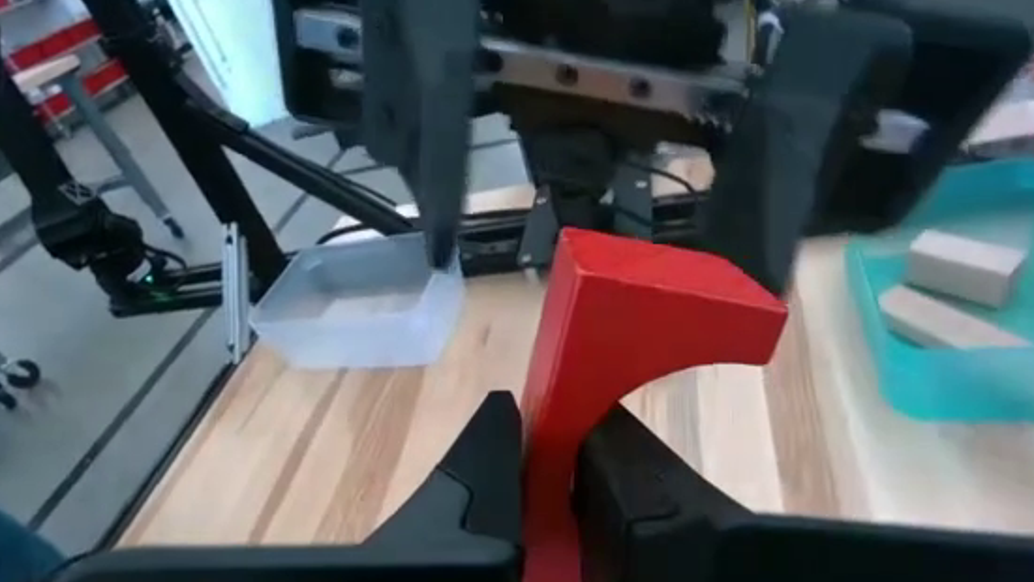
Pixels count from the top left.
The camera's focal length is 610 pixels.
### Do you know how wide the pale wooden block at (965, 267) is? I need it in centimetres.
The span of the pale wooden block at (965, 267) from edge to edge is 4.2 cm.

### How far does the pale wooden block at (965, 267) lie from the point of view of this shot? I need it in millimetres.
The pale wooden block at (965, 267) is at a depth of 413 mm.

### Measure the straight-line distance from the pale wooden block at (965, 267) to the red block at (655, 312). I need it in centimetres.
The actual distance between the pale wooden block at (965, 267) and the red block at (655, 312) is close to 45.9 cm.

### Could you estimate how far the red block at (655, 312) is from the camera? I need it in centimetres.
The camera is separated from the red block at (655, 312) by 8.2 cm.

